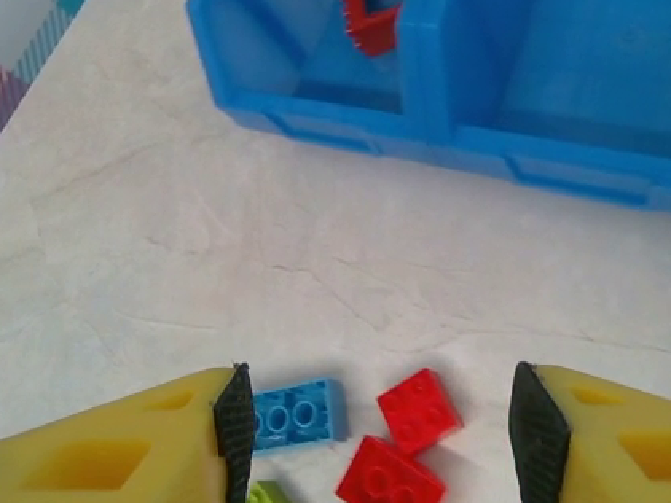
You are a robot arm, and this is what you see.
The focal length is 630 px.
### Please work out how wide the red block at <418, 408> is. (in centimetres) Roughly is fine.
3 centimetres

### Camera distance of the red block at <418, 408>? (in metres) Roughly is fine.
0.31 metres

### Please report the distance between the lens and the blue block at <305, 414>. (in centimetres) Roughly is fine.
33 centimetres

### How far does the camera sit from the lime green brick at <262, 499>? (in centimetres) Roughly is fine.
32 centimetres

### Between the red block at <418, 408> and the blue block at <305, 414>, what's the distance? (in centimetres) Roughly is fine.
6 centimetres

